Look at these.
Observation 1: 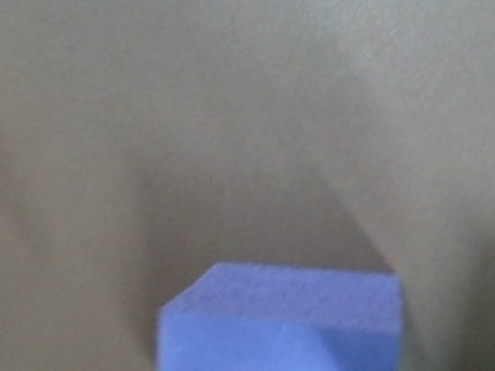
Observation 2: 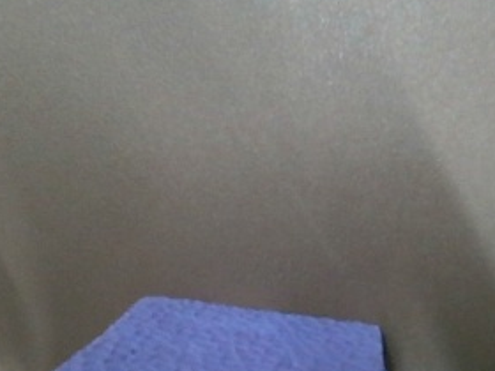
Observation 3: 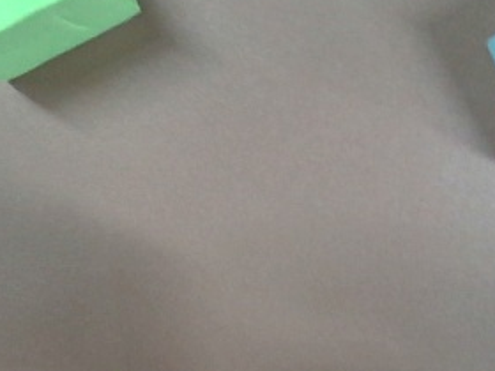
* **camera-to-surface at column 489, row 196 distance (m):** 0.27
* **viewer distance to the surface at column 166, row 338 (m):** 0.28
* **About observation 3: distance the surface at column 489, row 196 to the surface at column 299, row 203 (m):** 0.07
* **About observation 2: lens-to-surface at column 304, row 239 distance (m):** 0.16
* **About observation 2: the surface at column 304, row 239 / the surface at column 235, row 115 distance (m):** 0.03
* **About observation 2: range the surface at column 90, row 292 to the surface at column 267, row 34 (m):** 0.08
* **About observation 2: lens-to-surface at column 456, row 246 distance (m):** 0.16
